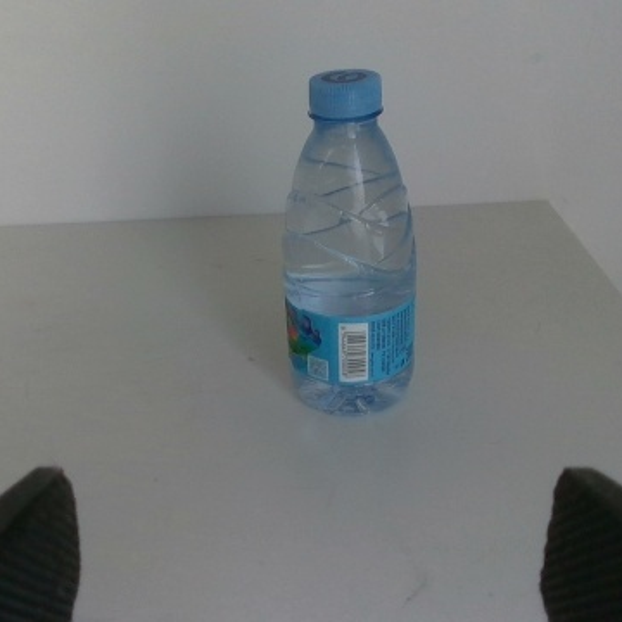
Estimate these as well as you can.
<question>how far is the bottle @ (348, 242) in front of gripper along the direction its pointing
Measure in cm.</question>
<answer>24.3 centimetres</answer>
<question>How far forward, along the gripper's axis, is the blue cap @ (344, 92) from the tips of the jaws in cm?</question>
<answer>23.3 centimetres</answer>
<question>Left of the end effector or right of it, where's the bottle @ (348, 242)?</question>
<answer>right</answer>
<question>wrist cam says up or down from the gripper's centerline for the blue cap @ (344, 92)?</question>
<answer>up</answer>
